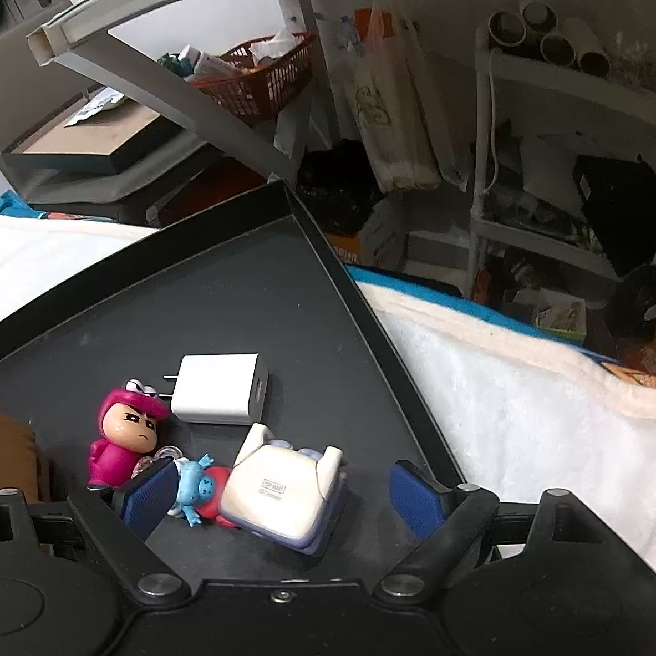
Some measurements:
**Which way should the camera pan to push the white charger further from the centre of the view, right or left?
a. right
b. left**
a. right

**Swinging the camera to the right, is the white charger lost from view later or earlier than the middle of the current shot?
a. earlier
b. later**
a. earlier

